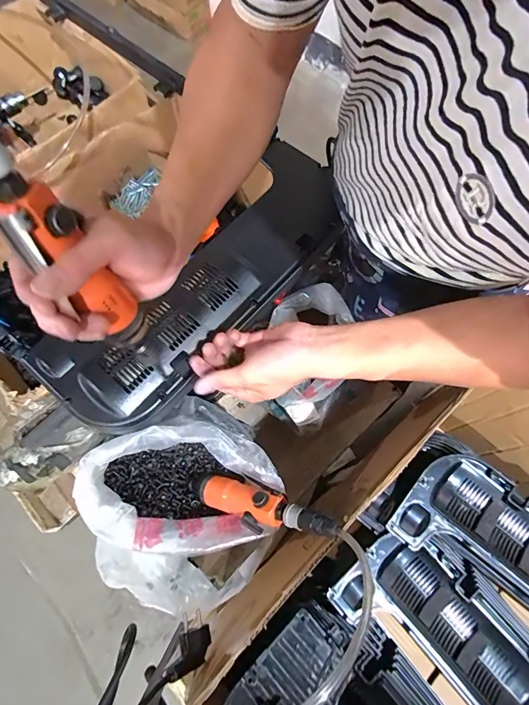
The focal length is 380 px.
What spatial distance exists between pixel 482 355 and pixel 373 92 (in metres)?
0.239

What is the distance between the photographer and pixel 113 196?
725 mm

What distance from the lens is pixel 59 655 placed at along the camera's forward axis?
115.5cm

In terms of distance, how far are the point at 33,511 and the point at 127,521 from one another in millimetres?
352

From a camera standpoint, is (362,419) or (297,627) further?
(362,419)

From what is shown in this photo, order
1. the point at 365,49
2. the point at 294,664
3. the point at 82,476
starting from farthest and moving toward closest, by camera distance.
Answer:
the point at 82,476 → the point at 294,664 → the point at 365,49

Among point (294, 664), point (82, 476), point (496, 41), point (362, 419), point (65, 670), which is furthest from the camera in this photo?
point (65, 670)

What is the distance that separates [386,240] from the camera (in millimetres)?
385

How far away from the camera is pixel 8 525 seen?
117.0cm

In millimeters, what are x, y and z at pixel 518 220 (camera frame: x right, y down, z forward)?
(147, -76, 221)

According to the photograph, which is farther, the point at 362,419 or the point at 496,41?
the point at 362,419

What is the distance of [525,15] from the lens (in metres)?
0.165

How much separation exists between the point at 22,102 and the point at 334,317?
72.3 cm

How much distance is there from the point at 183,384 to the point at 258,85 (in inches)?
12.49

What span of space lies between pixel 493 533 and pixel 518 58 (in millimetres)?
592

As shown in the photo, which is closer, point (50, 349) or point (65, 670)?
point (50, 349)

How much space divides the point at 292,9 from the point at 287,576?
1.776 ft

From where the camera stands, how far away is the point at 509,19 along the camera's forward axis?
173mm

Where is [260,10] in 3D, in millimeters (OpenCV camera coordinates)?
(-3, -282, 314)

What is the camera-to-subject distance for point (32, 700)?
1.076 m

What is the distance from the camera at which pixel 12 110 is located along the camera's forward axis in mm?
723

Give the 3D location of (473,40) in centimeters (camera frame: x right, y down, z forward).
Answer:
(10.7, -16.0, 19.6)

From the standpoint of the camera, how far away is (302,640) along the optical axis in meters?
0.423
